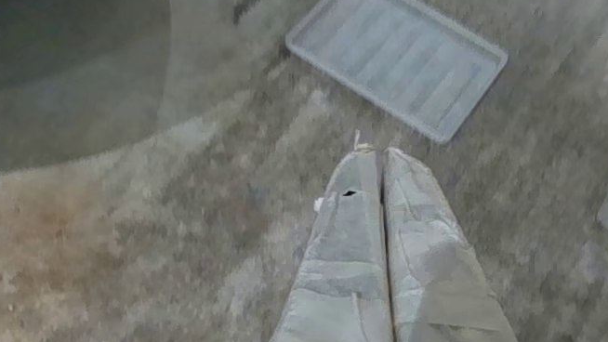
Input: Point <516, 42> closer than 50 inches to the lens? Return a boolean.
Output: True
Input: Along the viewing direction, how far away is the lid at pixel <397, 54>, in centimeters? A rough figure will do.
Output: 87 centimeters.
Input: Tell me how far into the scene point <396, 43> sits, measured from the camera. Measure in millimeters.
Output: 879 millimeters.
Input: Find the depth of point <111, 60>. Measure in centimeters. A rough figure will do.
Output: 86 centimeters.
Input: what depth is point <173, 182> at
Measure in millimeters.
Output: 772 millimeters.
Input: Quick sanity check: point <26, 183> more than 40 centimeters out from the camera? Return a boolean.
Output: True
